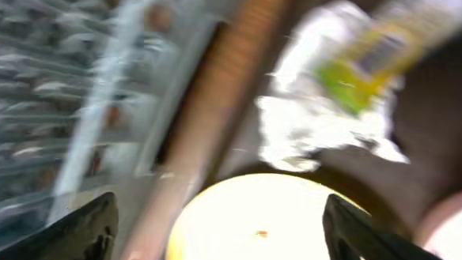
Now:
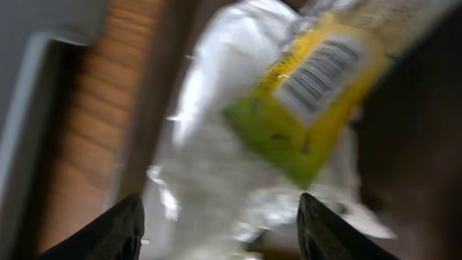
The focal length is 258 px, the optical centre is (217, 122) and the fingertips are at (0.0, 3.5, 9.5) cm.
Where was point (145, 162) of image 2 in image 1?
[249, 98]
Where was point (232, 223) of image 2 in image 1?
[302, 136]
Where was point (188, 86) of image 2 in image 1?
[288, 55]
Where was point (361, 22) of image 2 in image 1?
[408, 26]
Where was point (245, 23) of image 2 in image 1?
[332, 20]
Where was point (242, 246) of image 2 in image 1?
[306, 154]
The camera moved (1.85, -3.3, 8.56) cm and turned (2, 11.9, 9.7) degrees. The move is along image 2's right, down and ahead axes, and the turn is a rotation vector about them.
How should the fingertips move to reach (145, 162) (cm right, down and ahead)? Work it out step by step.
In image 1: (249, 98)
Lens distortion: small
Without the rotation = (249, 98) rotated by (-2, -11.9, -9.7) degrees = (192, 107)
Shift in y = 107 - 162 = -55 px
Pixels from centre = 107 - 122 = -15 px
Depth = (focal length * move down - pixels from centre * move ahead) / shift = (258 * (-3.3) - (-15) * 8.56) / (-55) = (-851.4 - (-128.4)) / (-55) = -723 / (-55) = 13.1 cm
Right of the camera = (x - centre x) * depth / focal length = (145 - 217) * 13.1 / 258 = -3.7 cm
Down from the camera = (y - centre y) * depth / focal length = (162 - 122) * 13.1 / 258 = 2.0 cm
Offset = (right, down, depth) - fingertips = (-3.7, 2.0, 13.1) - (0.0, 3.5, 9.5) = (-3.7, -1.5, 3.6) cm
Between the fingers? no
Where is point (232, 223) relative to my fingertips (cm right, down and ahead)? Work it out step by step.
In image 1: (302, 136)
Lens distortion: small
Without the rotation = (302, 136) rotated by (-2, -11.9, -9.7) degrees = (248, 135)
Shift in y = 135 - 223 = -88 px
Pixels from centre = 135 - 122 = 13 px
Depth = (focal length * move down - pixels from centre * move ahead) / shift = (258 * (-3.3) - 13 * 8.56) / (-88) = (-851.4 - 111.28) / (-88) = -962.68 / (-88) = 10.9 cm
Right of the camera = (x - centre x) * depth / focal length = (232 - 217) * 10.9 / 258 = 0.6 cm
Down from the camera = (y - centre y) * depth / focal length = (223 - 122) * 10.9 / 258 = 4.3 cm
Offset = (right, down, depth) - fingertips = (0.6, 4.3, 10.9) - (0.0, 3.5, 9.5) = (0.6, 0.8, 1.4) cm
Between the fingers? maybe
